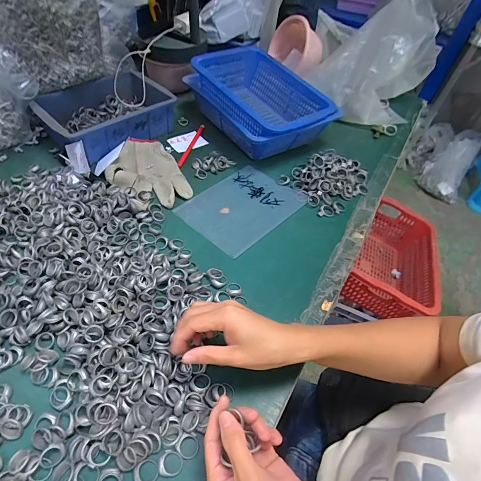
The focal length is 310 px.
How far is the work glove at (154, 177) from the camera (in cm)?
57.8
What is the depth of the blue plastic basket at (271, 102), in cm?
66.0
